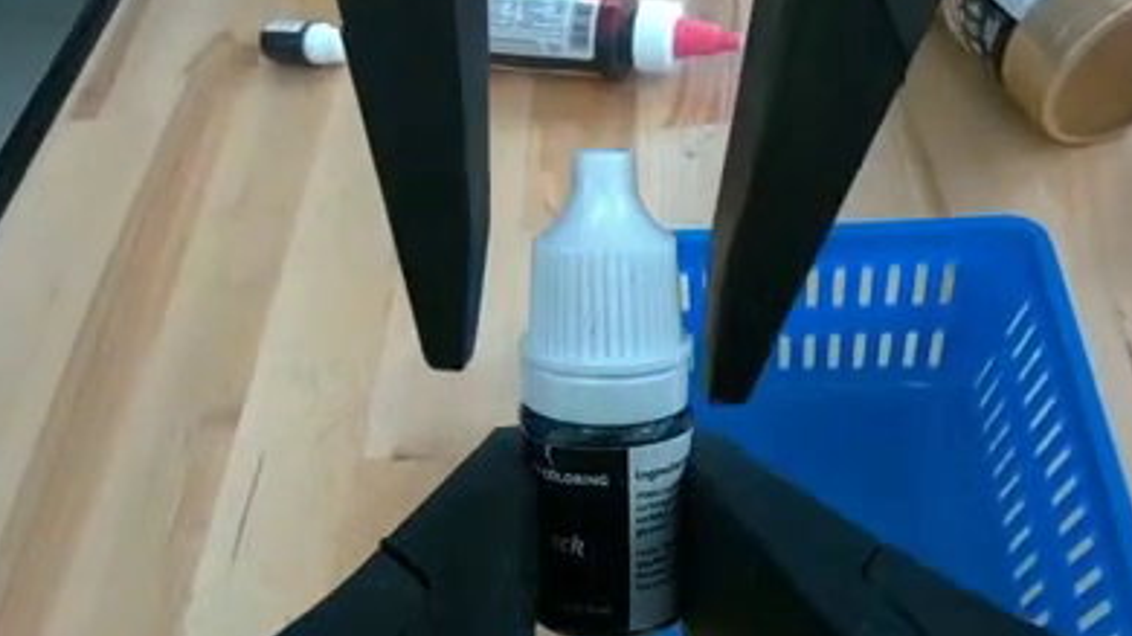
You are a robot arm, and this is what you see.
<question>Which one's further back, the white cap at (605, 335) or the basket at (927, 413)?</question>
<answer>the basket</answer>
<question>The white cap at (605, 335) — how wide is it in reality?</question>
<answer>0.5 inches</answer>
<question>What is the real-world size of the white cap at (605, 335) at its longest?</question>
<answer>1.0 inches</answer>
